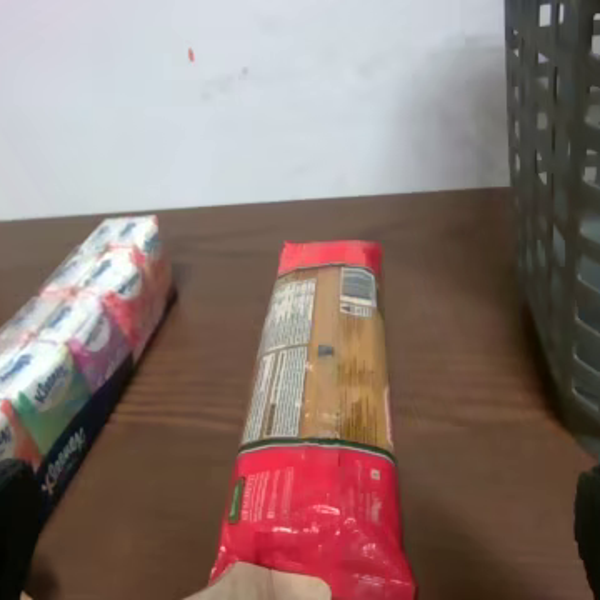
Work out how far left or right the white barcode label at (x=359, y=280) is from the claw.
Options: right by 4cm | left by 4cm
right by 4cm
What is the remaining forward travel for the fingers to reach the white barcode label at (x=359, y=280)?
Options: 31cm | 60cm
31cm
